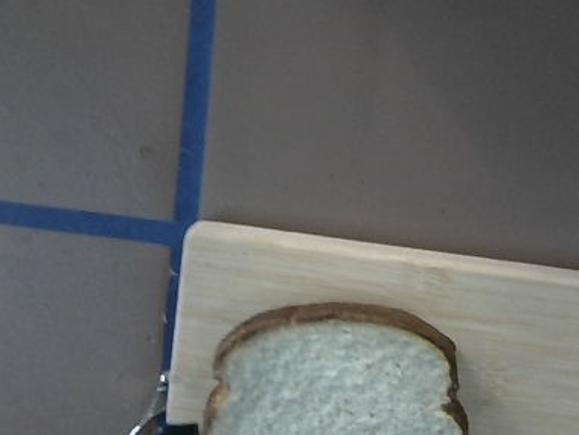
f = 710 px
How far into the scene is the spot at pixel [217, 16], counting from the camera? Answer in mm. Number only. 268
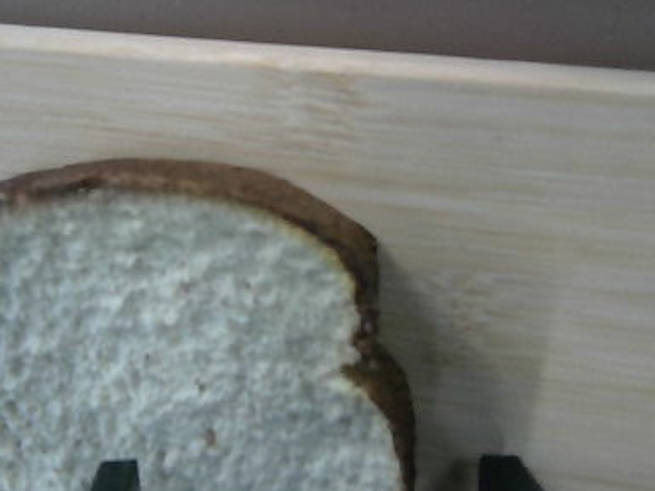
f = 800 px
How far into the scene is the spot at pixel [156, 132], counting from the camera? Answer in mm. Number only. 141
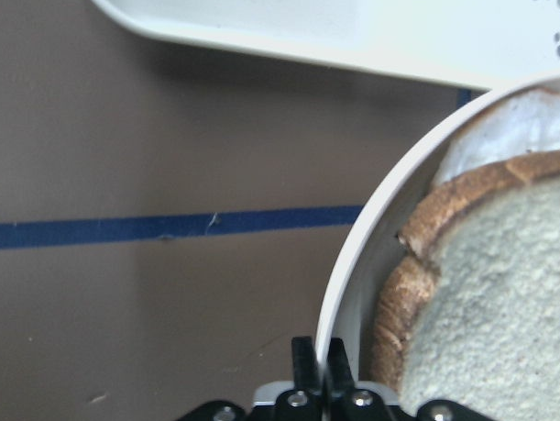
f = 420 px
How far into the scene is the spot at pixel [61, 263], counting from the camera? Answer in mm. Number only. 167
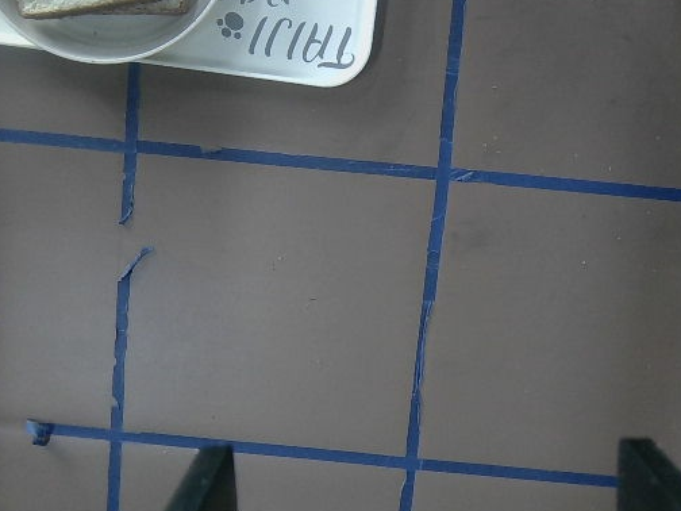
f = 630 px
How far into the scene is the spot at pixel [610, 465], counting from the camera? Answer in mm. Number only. 509
